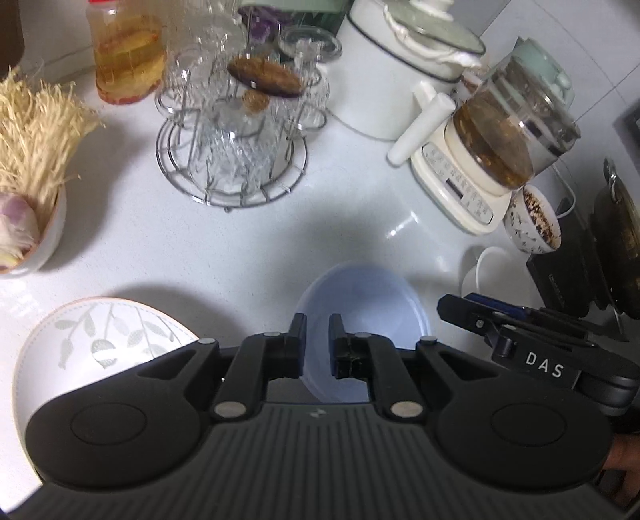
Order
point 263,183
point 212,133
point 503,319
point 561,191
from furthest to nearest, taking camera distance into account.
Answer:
point 561,191
point 263,183
point 212,133
point 503,319

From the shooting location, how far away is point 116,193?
245 mm

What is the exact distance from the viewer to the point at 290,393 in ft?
0.771

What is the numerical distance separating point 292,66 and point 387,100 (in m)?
0.147

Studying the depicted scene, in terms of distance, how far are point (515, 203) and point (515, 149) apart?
116 millimetres

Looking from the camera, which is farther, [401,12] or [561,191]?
[561,191]

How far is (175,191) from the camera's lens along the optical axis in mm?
269

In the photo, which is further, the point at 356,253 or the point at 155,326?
the point at 356,253

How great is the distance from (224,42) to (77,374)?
30.3cm

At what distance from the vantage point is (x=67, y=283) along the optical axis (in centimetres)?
19.8

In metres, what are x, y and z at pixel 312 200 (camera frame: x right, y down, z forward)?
(-0.007, -0.054, 0.320)

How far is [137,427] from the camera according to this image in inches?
1.83

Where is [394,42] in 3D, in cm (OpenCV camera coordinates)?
(8.1, -22.5, 25.7)

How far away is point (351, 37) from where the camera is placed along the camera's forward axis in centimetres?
28.7

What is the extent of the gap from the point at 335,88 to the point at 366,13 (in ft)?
0.381

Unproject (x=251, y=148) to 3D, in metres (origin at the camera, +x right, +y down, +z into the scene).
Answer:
(-0.053, -0.080, 0.220)

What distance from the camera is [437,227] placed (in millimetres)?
374

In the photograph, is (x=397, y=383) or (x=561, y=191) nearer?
(x=397, y=383)

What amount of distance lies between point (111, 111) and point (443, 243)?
46.0 centimetres

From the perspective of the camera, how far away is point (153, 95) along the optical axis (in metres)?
0.302

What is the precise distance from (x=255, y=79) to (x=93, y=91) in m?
0.294

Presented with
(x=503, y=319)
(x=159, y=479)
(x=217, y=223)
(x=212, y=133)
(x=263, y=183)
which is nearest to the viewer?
(x=159, y=479)

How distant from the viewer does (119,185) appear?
0.815 ft
